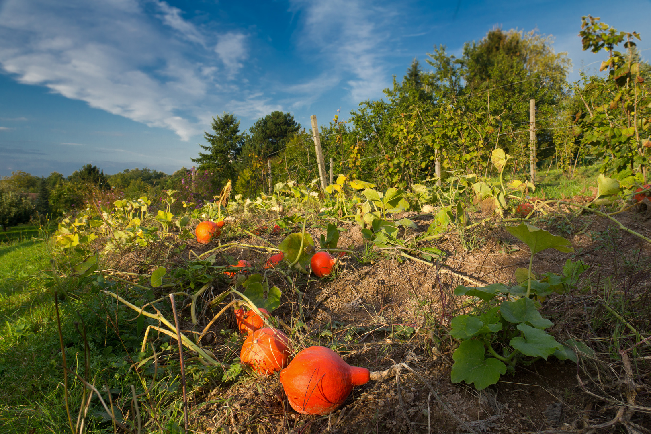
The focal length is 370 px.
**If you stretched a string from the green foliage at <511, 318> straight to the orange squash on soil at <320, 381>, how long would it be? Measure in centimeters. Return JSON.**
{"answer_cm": 53.9}

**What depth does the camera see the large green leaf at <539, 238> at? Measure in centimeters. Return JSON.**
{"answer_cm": 111.0}

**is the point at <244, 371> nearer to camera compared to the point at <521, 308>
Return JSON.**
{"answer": false}

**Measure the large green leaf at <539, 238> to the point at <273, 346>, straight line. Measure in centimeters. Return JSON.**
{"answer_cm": 88.1}

